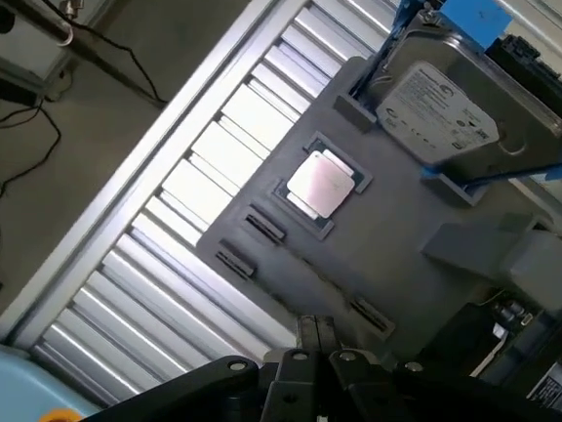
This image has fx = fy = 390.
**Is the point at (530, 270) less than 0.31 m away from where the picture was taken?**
Yes

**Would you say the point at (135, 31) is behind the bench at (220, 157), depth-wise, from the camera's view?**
Yes

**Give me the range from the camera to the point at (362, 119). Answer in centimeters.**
28.1 cm

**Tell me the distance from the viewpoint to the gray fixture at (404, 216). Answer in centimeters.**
30.8 cm

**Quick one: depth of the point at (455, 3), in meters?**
0.154 m

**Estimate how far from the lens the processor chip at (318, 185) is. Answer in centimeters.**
29.5 cm

